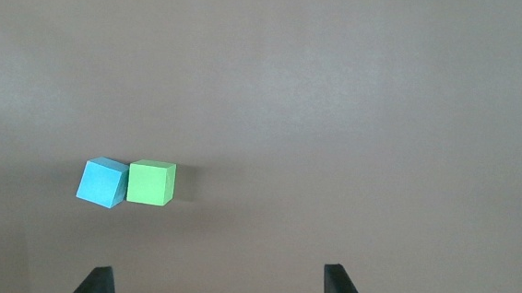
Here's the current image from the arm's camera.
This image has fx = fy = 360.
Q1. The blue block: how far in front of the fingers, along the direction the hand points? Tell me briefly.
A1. That'd be 394 mm.

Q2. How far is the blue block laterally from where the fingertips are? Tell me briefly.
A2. Around 206 mm left.

